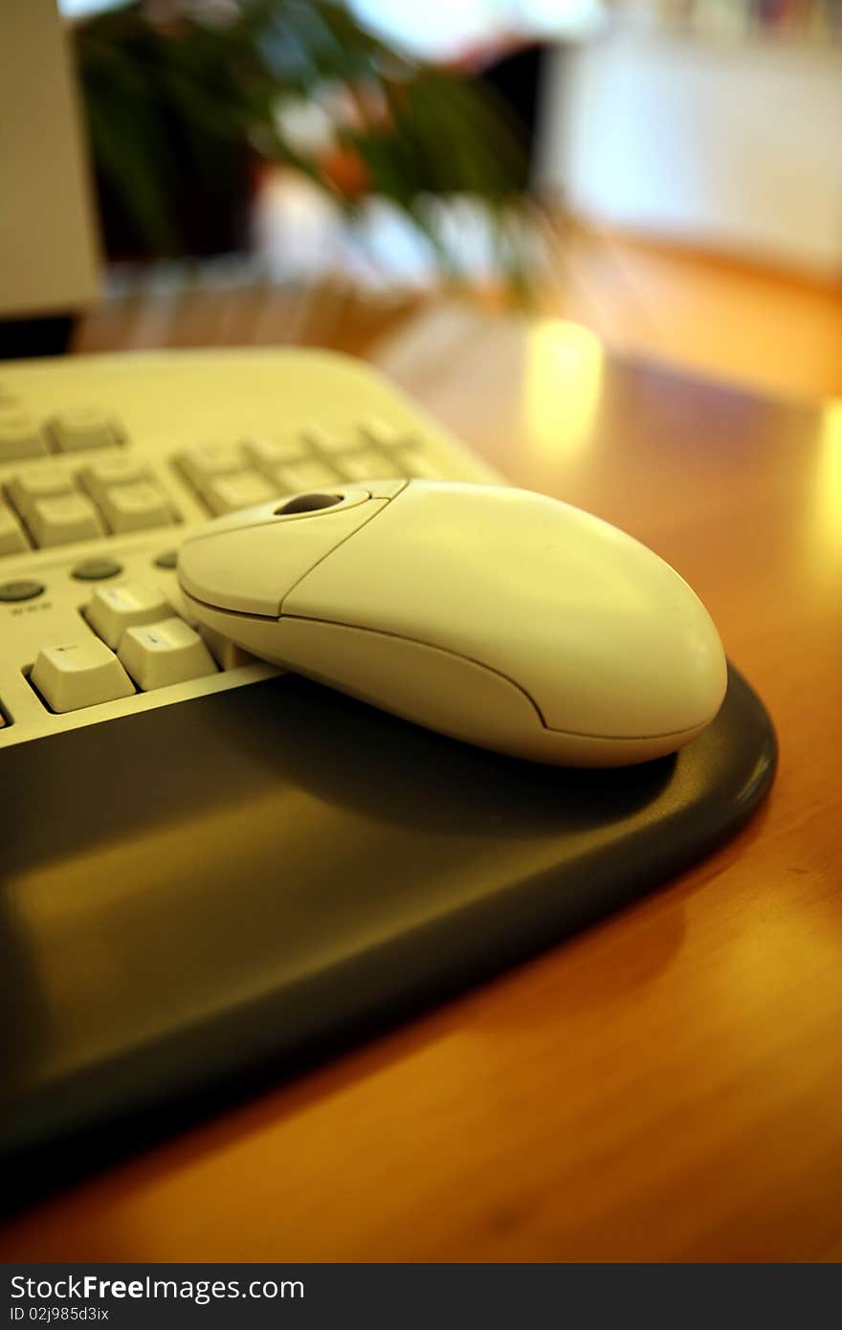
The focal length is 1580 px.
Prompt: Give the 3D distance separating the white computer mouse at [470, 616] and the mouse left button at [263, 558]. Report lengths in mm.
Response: 47 mm.

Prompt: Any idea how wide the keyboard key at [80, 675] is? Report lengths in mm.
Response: 18 mm.

